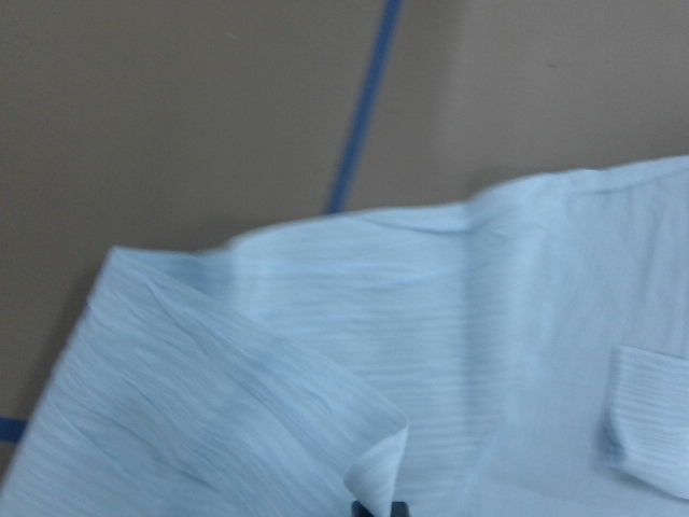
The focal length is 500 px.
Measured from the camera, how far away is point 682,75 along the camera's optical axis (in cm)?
38.4

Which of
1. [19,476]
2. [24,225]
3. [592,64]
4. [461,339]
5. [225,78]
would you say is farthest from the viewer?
[592,64]

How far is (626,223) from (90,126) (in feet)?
1.11

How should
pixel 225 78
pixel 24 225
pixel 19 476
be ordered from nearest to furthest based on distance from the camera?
1. pixel 19 476
2. pixel 24 225
3. pixel 225 78

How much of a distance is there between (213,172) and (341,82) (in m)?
0.09

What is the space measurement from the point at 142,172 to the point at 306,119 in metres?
0.09

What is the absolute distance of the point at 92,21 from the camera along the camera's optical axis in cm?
24.8

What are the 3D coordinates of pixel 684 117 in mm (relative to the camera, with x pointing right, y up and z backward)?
(258, 109, -379)

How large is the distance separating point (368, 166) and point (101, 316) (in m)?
0.16

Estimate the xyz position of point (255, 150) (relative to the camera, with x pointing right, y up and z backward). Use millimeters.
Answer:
(-48, 59, -268)

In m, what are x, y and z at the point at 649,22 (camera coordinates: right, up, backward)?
(0.232, 0.183, -0.379)

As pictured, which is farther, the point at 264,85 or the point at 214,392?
the point at 264,85

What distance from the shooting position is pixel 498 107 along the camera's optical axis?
1.061ft

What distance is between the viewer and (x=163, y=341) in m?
0.22

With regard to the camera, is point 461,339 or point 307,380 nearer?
point 307,380

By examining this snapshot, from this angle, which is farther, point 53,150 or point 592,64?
point 592,64

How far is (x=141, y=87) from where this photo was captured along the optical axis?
0.828 ft

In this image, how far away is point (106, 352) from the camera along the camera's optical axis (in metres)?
0.22

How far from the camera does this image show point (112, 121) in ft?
0.81

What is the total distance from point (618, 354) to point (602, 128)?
0.16 meters

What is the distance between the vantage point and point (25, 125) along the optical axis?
0.765 feet

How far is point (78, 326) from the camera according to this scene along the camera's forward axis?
22.4 cm

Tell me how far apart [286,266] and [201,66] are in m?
0.12
